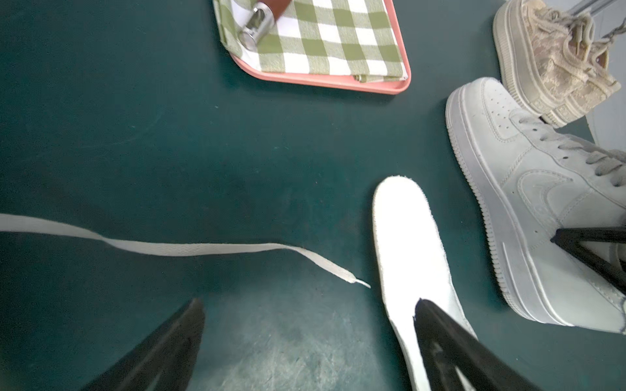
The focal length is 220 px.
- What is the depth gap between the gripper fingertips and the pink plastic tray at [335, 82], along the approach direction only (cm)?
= 18.4
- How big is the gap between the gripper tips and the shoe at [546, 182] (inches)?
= 11.2
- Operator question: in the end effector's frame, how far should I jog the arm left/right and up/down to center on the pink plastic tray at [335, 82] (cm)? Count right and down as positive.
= [2.5, -8.0]
